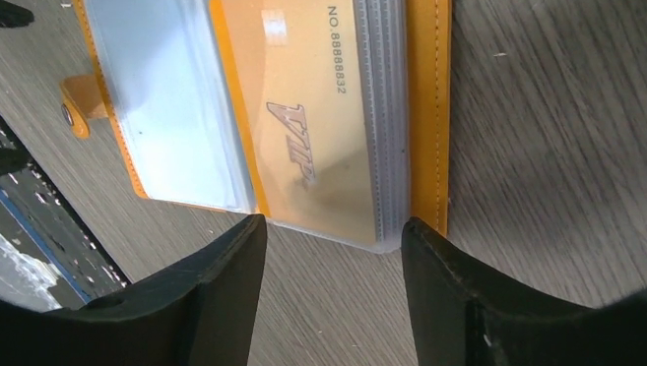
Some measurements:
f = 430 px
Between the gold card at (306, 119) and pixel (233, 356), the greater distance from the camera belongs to the gold card at (306, 119).
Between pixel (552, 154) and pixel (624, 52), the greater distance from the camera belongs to pixel (552, 154).
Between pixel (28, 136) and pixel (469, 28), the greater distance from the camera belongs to pixel (28, 136).
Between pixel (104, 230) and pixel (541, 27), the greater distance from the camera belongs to pixel (104, 230).
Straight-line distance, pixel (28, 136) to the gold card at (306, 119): 8.3 in.
